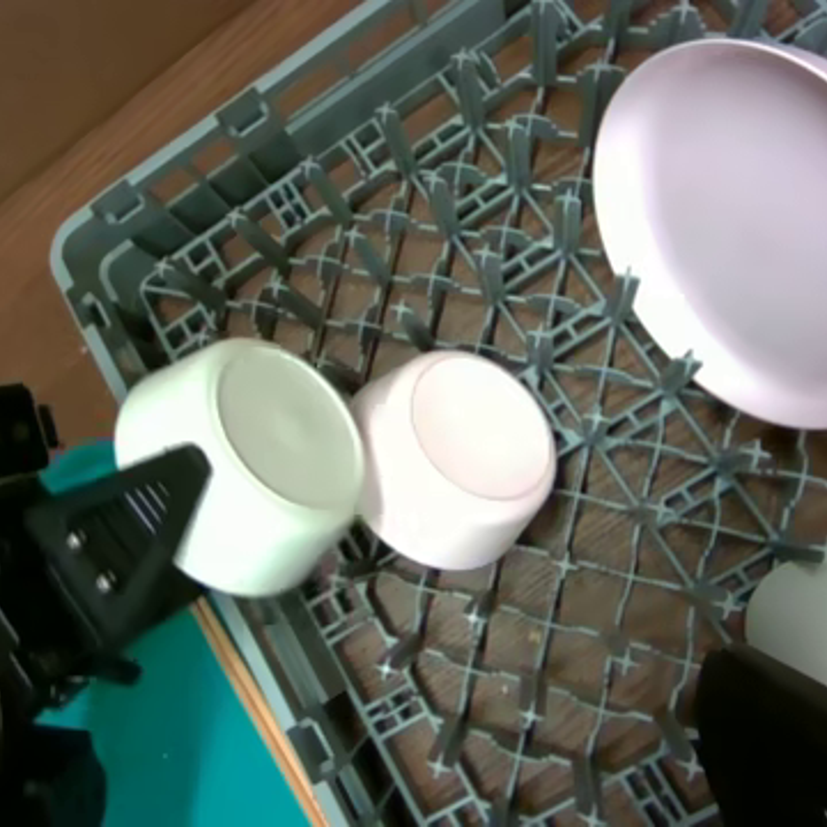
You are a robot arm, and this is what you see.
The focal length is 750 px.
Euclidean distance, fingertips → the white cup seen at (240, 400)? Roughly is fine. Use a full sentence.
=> The distance separating the white cup seen at (240, 400) from the fingertips is 23 cm.
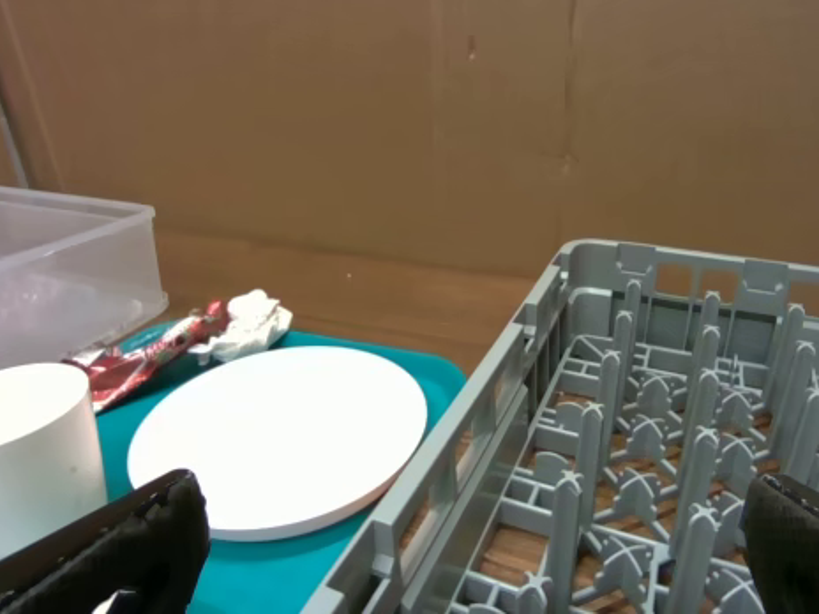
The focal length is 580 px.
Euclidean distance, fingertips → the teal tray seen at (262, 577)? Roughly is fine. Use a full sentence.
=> The distance separating the teal tray seen at (262, 577) from the fingertips is 26 cm.
